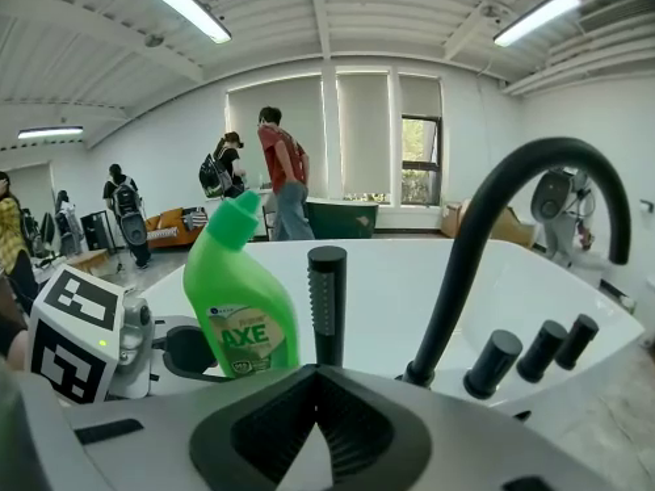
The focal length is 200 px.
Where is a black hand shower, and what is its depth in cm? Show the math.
Pixel: (326, 306)
Edge pixels: (311, 305), (345, 305)
Apparent size = 345 − 311 = 34 px
Physical size ≈ 2.5 cm
Distance from the camera = focal length × physical size ÷ apparent size = 200 × 2.5 ÷ 34 = 14.7 cm
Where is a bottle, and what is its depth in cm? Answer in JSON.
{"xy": [239, 301], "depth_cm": 13.7}
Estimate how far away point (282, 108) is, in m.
2.50
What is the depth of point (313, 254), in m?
0.14
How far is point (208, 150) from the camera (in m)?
2.75
